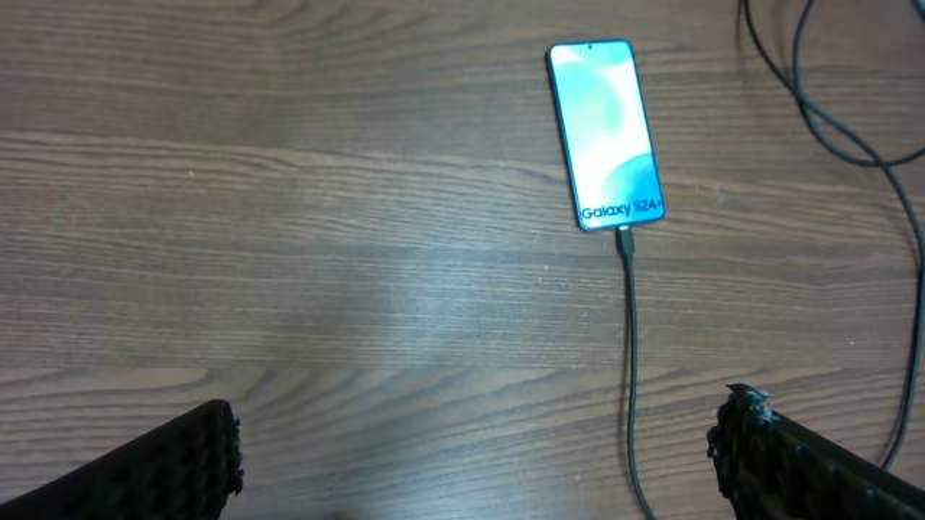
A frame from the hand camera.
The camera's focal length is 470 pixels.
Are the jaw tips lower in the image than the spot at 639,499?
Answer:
no
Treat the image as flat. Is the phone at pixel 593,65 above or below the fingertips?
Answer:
above
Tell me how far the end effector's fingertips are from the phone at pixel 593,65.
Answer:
37.1 cm
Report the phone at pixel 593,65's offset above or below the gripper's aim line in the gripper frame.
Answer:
up: 4.7 cm
